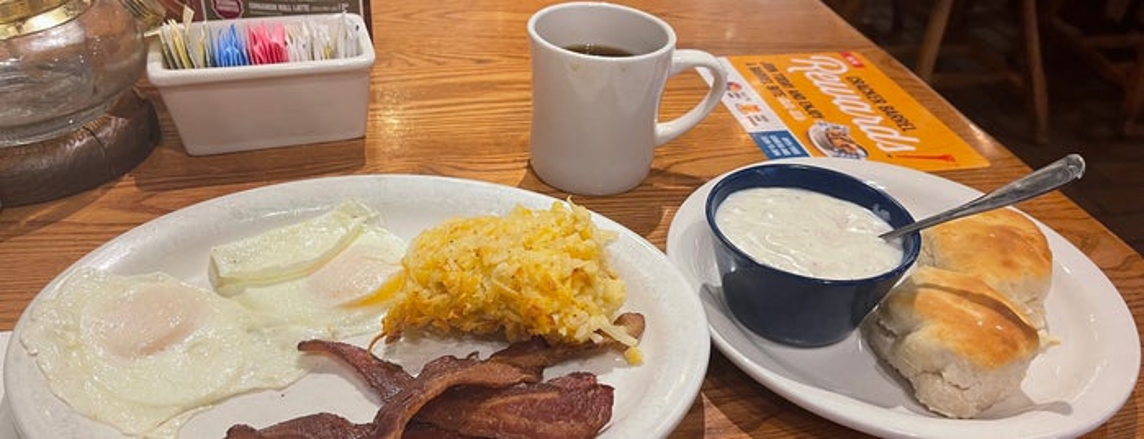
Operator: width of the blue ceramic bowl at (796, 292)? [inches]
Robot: 3.7 in
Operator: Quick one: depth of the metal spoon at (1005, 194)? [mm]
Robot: 572 mm
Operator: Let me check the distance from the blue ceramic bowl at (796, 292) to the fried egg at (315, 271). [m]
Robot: 0.232 m
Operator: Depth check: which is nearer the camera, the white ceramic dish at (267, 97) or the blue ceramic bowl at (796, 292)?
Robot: the blue ceramic bowl
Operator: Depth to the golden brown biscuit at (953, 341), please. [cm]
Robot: 52.3 cm
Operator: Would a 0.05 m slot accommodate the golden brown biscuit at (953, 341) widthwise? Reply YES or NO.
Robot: NO
